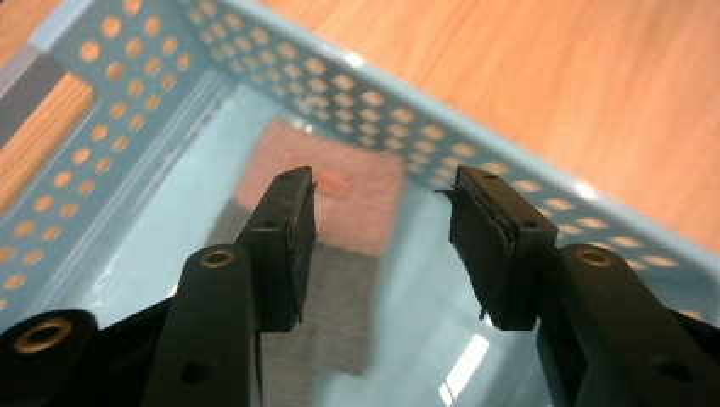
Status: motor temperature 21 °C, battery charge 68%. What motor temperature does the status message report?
The motor temperature is reported as 21 °C.

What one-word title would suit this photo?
Gripper

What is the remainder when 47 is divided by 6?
The remainder is 5.

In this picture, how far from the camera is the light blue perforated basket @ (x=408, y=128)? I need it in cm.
That's 16.9 cm.

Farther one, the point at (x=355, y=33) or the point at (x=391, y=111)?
Farther: the point at (x=355, y=33)

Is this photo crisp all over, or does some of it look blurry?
Some of it looks blurry, including the fabric item and the background.

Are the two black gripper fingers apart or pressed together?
Apart

